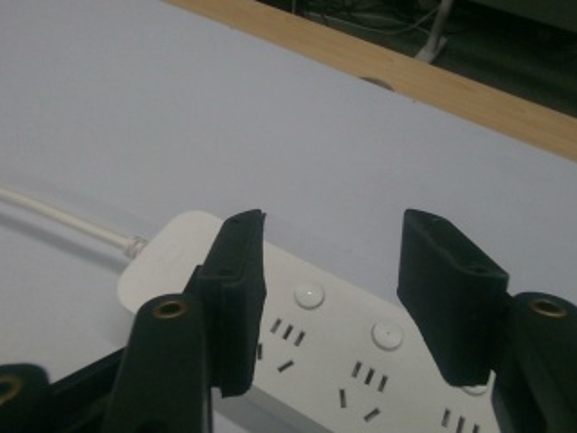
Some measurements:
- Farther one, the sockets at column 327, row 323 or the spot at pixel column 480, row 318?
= sockets at column 327, row 323
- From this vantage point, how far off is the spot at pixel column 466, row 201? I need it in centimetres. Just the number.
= 28.0
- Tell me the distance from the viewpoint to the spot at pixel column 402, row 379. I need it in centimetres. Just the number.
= 17.4
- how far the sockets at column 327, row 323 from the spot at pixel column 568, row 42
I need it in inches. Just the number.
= 81.3
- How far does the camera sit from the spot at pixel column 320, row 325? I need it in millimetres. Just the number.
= 186
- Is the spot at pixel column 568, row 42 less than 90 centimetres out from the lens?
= No
